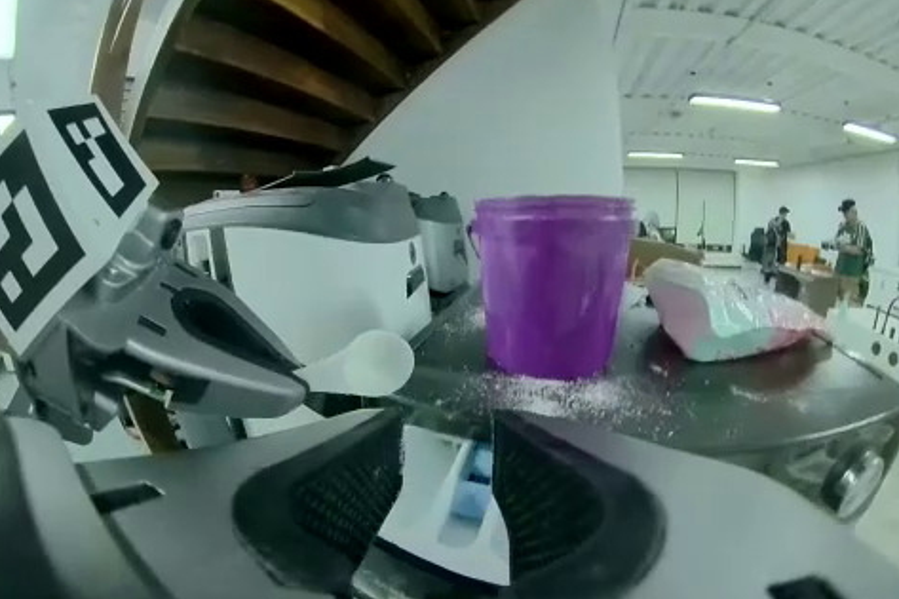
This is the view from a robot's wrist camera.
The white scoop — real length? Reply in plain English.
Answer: The longest measurement of the white scoop is around 62 mm.
